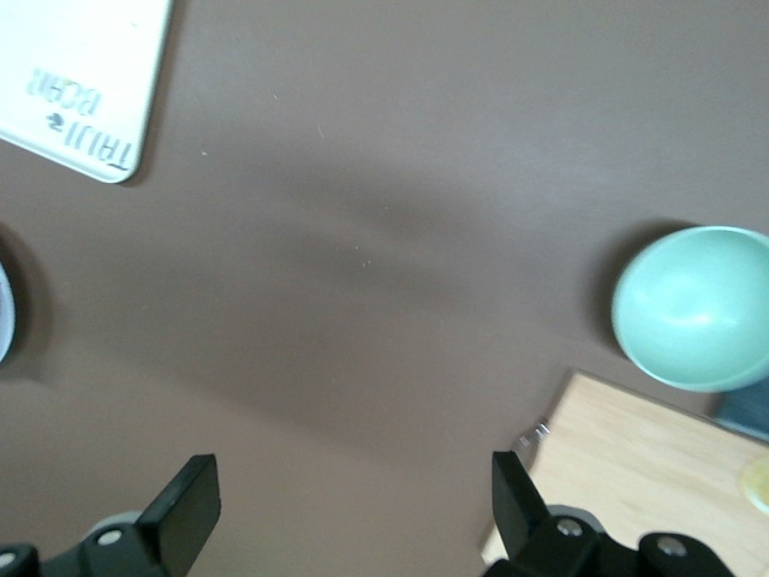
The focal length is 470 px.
After going 15 centimetres forward, am I still short of the green bowl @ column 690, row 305? (yes/no)
Answer: Yes
Seen from my wrist camera, is the green bowl above or below my line, and how far, in cm? Use signs: + is down.
Answer: -1.8
Relative to the TCP, is the green bowl off to the right? (yes/no)
Answer: Yes
